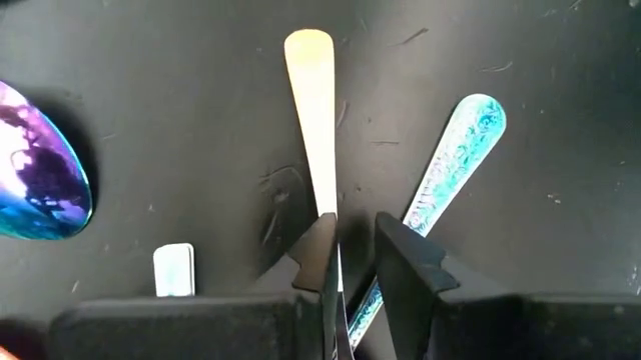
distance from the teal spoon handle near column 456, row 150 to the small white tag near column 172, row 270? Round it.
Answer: about 0.11 m
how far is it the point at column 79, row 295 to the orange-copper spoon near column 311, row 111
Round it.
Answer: about 0.10 m
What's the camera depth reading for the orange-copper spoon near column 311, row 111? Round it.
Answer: about 0.12 m
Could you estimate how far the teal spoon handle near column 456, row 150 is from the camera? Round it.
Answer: about 0.12 m
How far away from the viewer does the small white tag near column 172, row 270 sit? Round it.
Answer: about 0.11 m
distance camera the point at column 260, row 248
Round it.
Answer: about 0.12 m
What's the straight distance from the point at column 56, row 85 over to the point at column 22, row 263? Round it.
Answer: about 0.06 m
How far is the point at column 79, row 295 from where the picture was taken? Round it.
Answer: about 0.11 m
